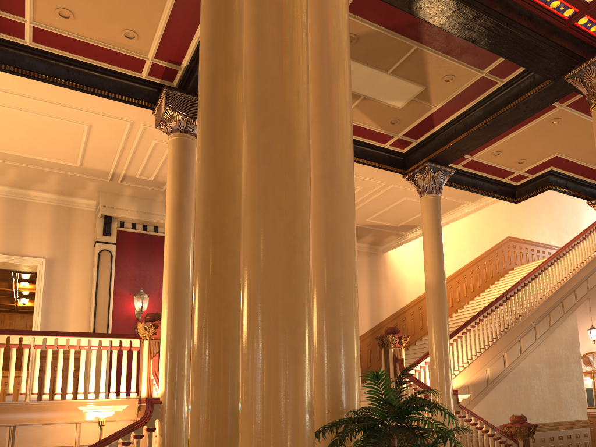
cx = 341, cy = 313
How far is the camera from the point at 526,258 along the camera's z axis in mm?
17910

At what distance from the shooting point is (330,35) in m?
3.82

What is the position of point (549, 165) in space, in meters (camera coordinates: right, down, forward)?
(3.95, -2.80, 9.52)

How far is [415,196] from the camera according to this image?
36.2 feet

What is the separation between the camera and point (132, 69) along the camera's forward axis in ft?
21.1

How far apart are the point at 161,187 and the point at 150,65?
3.96 meters

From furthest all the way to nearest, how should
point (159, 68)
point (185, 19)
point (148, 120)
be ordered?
point (148, 120) → point (159, 68) → point (185, 19)

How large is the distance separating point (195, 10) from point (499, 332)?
9.00m

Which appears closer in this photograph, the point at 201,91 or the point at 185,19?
the point at 201,91

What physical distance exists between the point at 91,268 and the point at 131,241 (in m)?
0.95

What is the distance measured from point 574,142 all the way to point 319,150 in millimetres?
6769

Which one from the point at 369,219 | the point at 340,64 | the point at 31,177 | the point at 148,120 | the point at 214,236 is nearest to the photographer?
the point at 214,236

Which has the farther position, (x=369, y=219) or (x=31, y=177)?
(x=369, y=219)

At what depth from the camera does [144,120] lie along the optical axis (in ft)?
25.5

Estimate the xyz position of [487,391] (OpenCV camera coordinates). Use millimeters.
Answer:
(3126, 1625, 10495)

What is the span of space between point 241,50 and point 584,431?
11.7 metres

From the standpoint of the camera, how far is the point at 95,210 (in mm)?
10657

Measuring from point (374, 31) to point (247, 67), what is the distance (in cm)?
403

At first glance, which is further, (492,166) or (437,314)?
(492,166)

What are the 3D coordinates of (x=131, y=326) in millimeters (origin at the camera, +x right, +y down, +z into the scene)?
(-4244, 259, 10433)

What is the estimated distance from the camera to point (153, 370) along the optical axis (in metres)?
6.89

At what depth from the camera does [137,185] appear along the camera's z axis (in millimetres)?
9944

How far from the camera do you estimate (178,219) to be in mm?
6246
